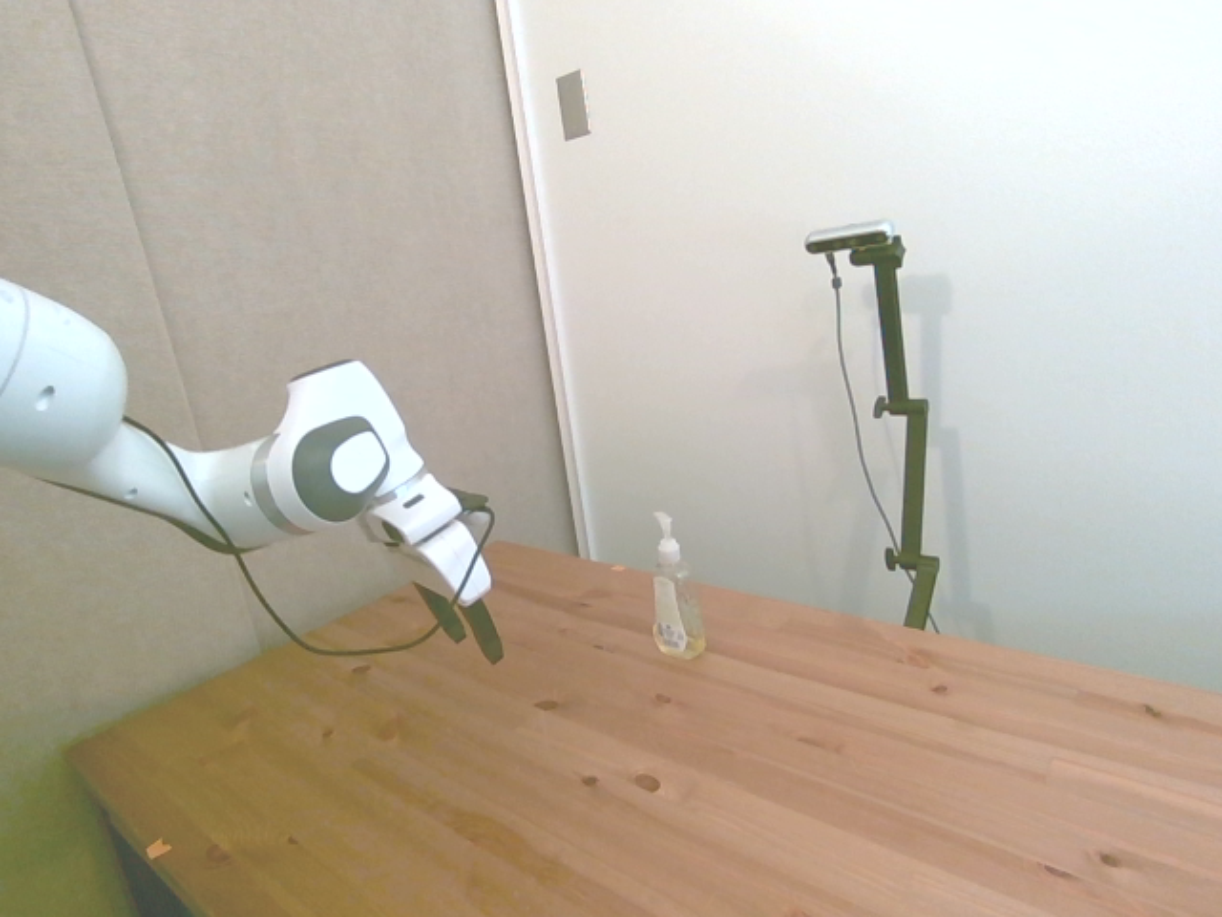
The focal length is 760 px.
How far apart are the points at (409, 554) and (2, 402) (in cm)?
40.8
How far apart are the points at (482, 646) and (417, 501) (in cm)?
17.5
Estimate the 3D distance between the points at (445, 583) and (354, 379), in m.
0.216
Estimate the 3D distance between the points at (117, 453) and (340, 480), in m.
0.167
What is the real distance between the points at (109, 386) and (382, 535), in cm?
30.0
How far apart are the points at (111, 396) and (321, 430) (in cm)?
17.7
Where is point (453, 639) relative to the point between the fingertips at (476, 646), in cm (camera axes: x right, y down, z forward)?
-3.1, -0.2, 2.6
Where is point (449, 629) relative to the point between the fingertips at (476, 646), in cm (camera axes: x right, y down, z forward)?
-3.5, -1.4, 2.3
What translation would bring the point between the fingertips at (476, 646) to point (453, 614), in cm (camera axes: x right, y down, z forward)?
-3.1, -3.1, 2.5
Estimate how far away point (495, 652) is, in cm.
80.7
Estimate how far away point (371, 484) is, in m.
0.676
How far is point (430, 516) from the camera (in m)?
0.716
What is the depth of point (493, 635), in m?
0.801
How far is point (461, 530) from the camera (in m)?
0.730
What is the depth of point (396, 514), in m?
0.725
